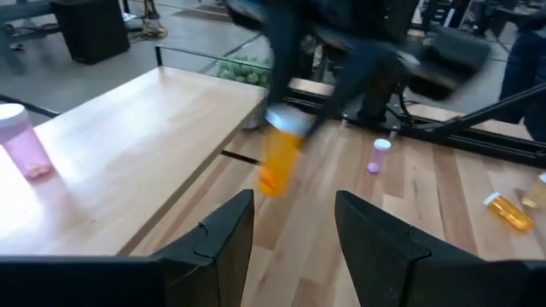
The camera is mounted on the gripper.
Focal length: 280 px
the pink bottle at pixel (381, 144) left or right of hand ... right
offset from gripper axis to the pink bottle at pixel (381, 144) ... right: 17.1 centimeters / down: 8.7 centimeters
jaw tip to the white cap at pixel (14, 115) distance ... 23.4 centimeters
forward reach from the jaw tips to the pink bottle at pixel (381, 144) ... 35.4 centimeters
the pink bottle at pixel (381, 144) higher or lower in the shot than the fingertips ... higher
